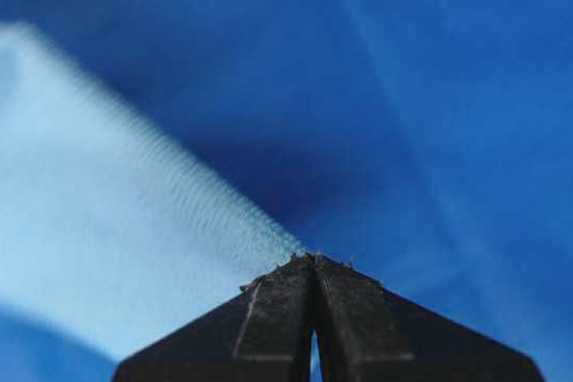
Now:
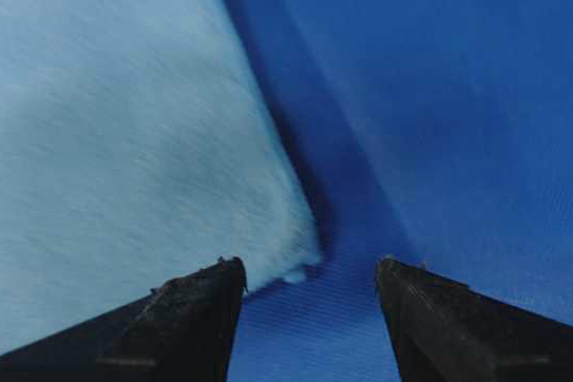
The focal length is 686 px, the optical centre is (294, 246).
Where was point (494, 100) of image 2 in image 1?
out of view
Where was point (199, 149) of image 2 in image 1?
hidden
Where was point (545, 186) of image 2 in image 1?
out of view
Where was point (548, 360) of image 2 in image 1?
on the gripper
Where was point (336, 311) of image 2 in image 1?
out of view
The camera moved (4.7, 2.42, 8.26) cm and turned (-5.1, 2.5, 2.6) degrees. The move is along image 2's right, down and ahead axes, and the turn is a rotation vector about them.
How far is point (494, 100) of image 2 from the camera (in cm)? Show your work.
Match in image 1: out of view, so can't triangulate
Depth ≈ 22.1 cm
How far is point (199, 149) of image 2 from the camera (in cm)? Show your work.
Match in image 1: hidden, so can't triangulate
Depth ≈ 21.3 cm
